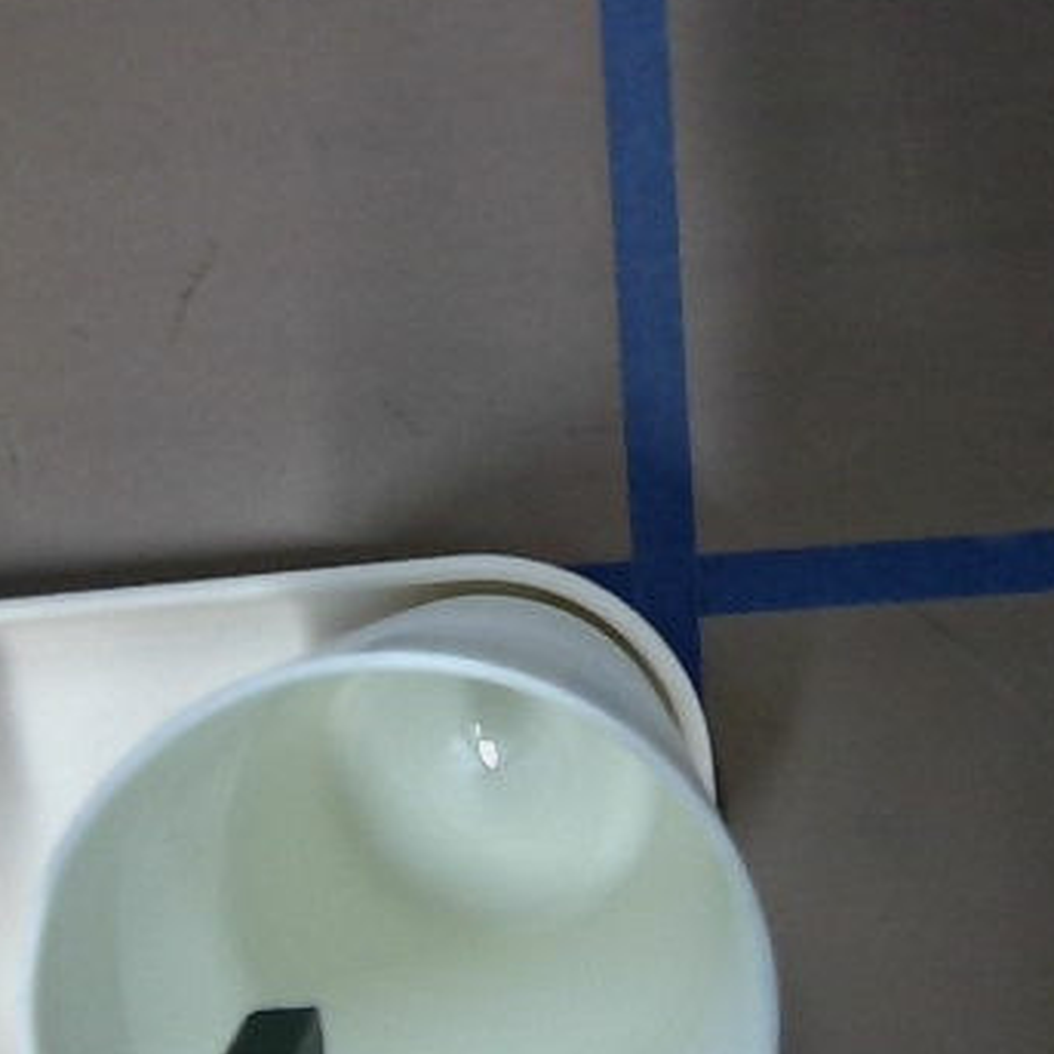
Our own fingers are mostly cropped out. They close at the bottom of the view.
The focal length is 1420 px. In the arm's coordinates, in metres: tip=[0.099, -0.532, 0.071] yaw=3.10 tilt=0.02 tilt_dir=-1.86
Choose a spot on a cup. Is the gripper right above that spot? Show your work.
Cup: at (440, 834)
Where the gripper would land: (740, 837)
Error right in the picture ≈ -0.048 m
Error up in the picture ≈ 0.002 m
Picture right, in the arm's axes = (cos(yaw), sin(yaw)) = (cos(3.10), sin(3.10)) = (-0.999, 0.042)
Picture up, in the arm's axes = (-sin(yaw), cos(yaw)) = (-0.042, -0.999)
Move = error right · picture right + error up · picture up = -0.048 · (-0.999, 0.042) + 0.002 · (-0.042, -0.999) = (0.048, -0.004) m
Goal = tip + move = (0.099, -0.532) + (0.048, -0.004) = (0.147, -0.536) m
Distance to move = √(0.048² + (-0.004)²) = 0.048 m
Lined up (within 0.02 m)? 0.048 ≥ 0.02, so no
